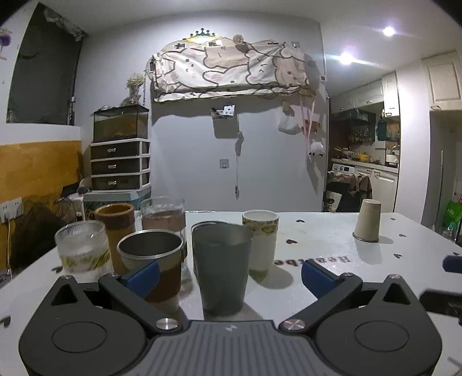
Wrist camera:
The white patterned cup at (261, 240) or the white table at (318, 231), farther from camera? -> The white table is deeper.
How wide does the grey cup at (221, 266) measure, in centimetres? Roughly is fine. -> It's about 7 cm across.
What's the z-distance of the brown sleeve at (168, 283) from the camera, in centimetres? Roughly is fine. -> The camera is 23 cm from the brown sleeve at (168, 283).
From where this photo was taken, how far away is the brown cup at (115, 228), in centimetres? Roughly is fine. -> Roughly 30 cm.
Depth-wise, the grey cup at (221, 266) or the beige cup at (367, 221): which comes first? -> Should be the grey cup.
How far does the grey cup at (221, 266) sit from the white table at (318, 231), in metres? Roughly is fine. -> Straight line: 0.41 m.
